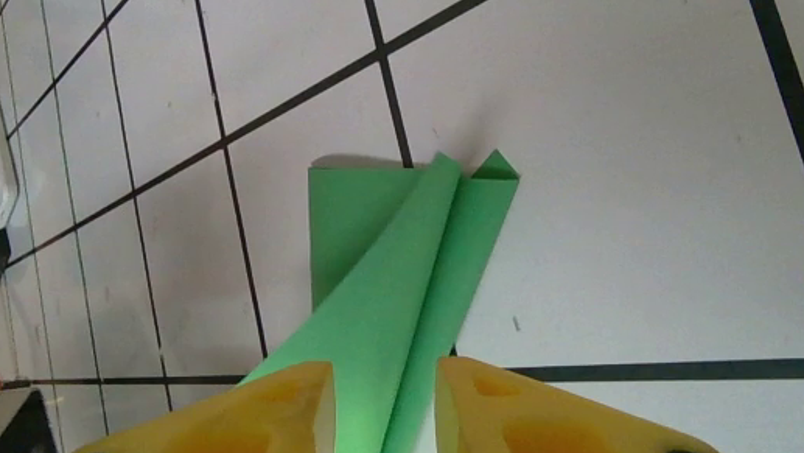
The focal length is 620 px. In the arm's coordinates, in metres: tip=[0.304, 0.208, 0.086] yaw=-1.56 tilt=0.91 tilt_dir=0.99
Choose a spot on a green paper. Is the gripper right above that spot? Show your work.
Green paper: pixel (403, 237)
Going straight down, the gripper lands at: (612, 306)
Error right in the picture ≈ -0.059 m
Error up in the picture ≈ 0.013 m
Picture right, in the arm's axes = (cos(yaw), sin(yaw)) = (cos(-1.56), sin(-1.56)) = (0.011, -1.000)
Picture up, in the arm's axes = (-sin(yaw), cos(yaw)) = (1.000, 0.011)
Move = error right * picture right + error up * picture up = -0.059 * (0.011, -1.000) + 0.013 * (1.000, 0.011) = (0.012, 0.059) m
Goal = tip + move = (0.304, 0.208) + (0.012, 0.059) = (0.316, 0.267) m
Length of the move = sqrt(0.012^2 + 0.059^2) = 0.060 m
Lined up (within 0.02 m)? 0.060 >= 0.02, so no
